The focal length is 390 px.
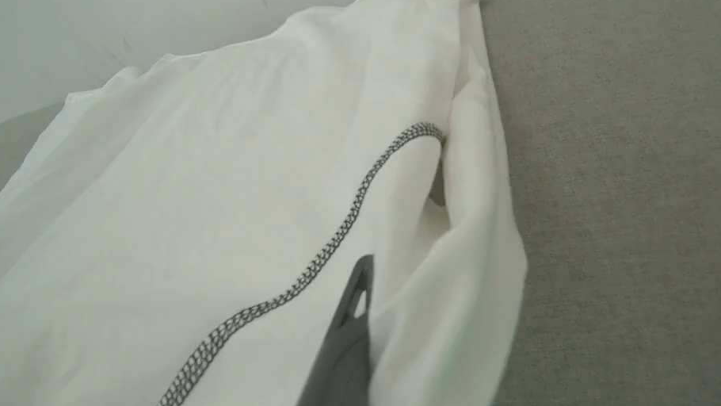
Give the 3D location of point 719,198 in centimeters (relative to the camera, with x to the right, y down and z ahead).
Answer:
(16.4, -0.2, 16.5)

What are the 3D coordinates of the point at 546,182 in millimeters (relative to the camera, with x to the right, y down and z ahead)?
(95, -10, 196)

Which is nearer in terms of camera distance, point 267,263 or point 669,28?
point 267,263

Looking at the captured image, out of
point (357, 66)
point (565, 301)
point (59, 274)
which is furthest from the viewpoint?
point (357, 66)

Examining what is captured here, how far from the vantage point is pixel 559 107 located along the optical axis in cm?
22.4

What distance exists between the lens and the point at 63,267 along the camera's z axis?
9.65 inches

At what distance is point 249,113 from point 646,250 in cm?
26.7

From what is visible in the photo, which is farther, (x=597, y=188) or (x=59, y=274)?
(x=59, y=274)

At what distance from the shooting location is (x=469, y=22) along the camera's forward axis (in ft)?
0.98

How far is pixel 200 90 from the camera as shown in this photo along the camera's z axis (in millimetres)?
353

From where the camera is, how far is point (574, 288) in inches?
6.41

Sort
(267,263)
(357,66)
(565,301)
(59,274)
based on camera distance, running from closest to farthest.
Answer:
(565,301) < (267,263) < (59,274) < (357,66)

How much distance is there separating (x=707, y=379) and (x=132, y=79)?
0.49 meters

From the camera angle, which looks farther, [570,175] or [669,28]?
[669,28]

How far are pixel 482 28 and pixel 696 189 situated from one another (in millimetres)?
188

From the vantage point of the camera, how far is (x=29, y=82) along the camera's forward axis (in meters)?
0.66

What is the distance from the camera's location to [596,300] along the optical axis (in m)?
0.16

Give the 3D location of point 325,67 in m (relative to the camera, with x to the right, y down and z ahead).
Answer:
(-0.027, -0.105, 0.309)

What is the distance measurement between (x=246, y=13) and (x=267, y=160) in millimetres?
373

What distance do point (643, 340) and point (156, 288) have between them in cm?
23.0

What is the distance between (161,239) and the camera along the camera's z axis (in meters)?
0.24

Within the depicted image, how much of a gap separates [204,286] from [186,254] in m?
0.03

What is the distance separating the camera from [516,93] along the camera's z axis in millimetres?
242
